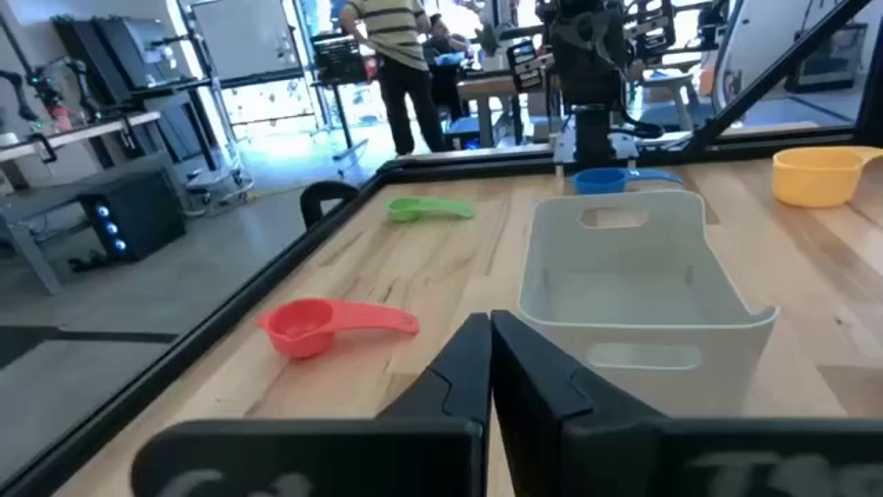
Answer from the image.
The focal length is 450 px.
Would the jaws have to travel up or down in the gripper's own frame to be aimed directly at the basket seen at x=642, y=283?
down
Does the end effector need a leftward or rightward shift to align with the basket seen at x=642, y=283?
right
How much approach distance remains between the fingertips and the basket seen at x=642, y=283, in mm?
287 mm
